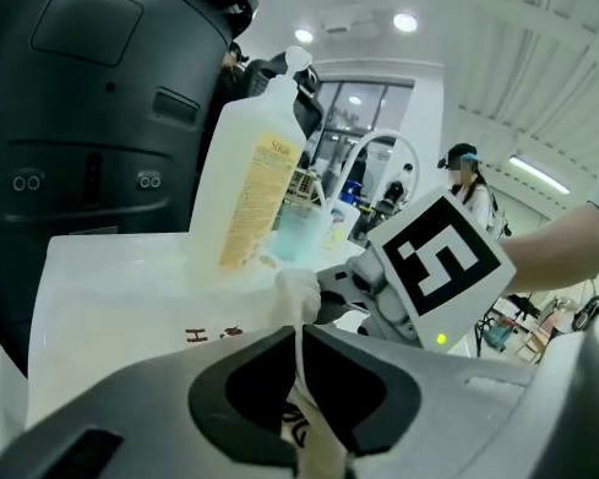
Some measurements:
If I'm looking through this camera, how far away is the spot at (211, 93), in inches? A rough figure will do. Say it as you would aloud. fourteen inches
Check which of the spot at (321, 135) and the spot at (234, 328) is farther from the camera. the spot at (321, 135)
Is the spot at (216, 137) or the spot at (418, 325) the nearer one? the spot at (418, 325)
